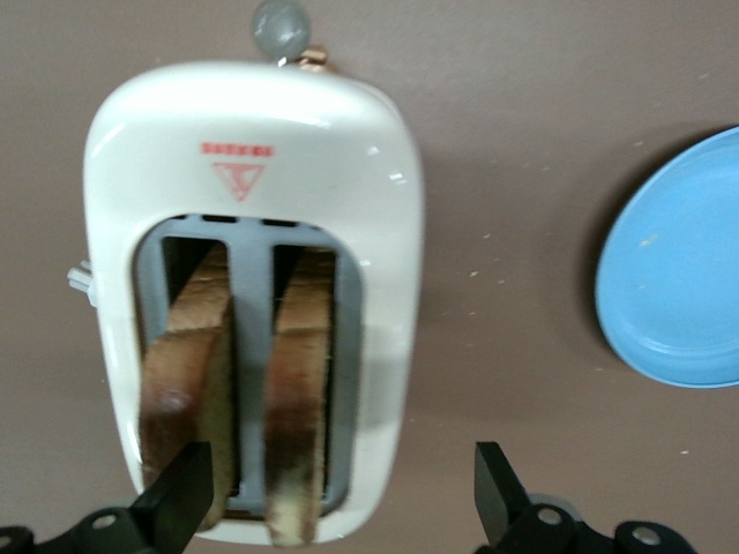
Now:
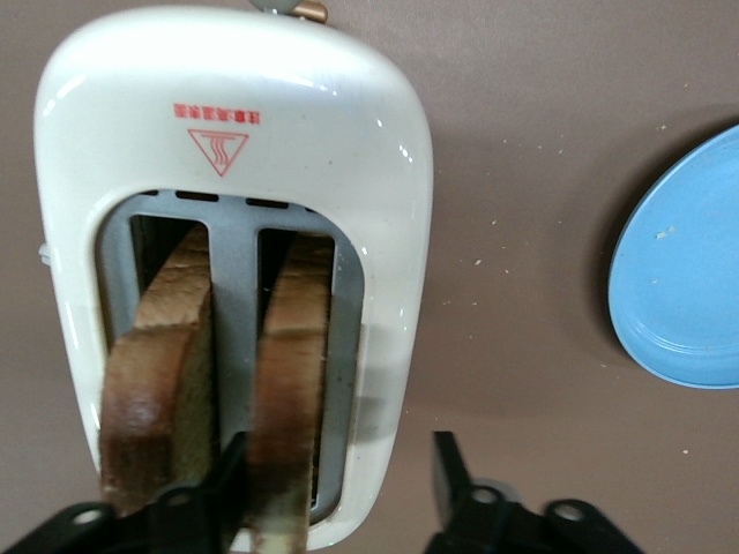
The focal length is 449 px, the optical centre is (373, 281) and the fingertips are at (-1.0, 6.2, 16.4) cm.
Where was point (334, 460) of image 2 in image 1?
[343, 453]
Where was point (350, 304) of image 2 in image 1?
[351, 308]
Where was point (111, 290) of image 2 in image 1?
[145, 302]
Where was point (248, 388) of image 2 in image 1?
[263, 384]
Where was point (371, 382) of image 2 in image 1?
[373, 379]
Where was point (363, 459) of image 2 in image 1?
[369, 452]
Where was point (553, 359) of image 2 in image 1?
[550, 365]
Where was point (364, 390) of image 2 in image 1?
[367, 387]
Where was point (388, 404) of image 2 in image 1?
[390, 400]
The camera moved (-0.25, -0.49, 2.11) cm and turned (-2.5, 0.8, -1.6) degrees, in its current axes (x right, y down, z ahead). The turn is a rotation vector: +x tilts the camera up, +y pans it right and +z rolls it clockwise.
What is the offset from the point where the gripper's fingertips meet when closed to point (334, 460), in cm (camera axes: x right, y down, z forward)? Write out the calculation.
In image 1: (343, 453)
Lens distortion: small
Corrected for the turn = (343, 453) rotated by (2.5, -0.8, 1.6) degrees = (333, 430)
Parallax in y = 430 - 460 = -30 px
Pixels from centre = 430 - 281 = 149 px
Depth = (focal length * move down - pixels from centre * move ahead) / parallax = (449 * (-0.49) - 149 * 2.11) / (-30) = (-220.01 - 314.39) / (-30) = -534.4 / (-30) = 17.8 cm
Right of the camera = (x - centre x) * depth / focal length = (334 - 373) * 17.8 / 449 = -1.5 cm
Down from the camera = (y - centre y) * depth / focal length = (460 - 281) * 17.8 / 449 = 7.1 cm
Offset = (right, down, depth) - fingertips = (-1.5, 7.1, 17.8) - (-1.0, 6.2, 16.4) = (-0.5, 0.9, 1.4) cm
Between the fingers? maybe
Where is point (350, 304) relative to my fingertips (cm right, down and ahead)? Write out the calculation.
In image 1: (351, 308)
Lens distortion: small
Corrected for the turn = (351, 308) rotated by (2.5, -0.8, 1.6) degrees = (344, 288)
Parallax in y = 288 - 304 = -16 px
Pixels from centre = 288 - 281 = 7 px
Depth = (focal length * move down - pixels from centre * move ahead) / parallax = (449 * (-0.49) - 7 * 2.11) / (-16) = (-220.01 - 14.77) / (-16) = -234.78 / (-16) = 14.7 cm
Right of the camera = (x - centre x) * depth / focal length = (350 - 373) * 14.7 / 449 = -0.8 cm
Down from the camera = (y - centre y) * depth / focal length = (304 - 281) * 14.7 / 449 = 0.8 cm
Offset = (right, down, depth) - fingertips = (-0.8, 0.8, 14.7) - (-1.0, 6.2, 16.4) = (0.2, -5.4, -1.7) cm
Between the fingers? no
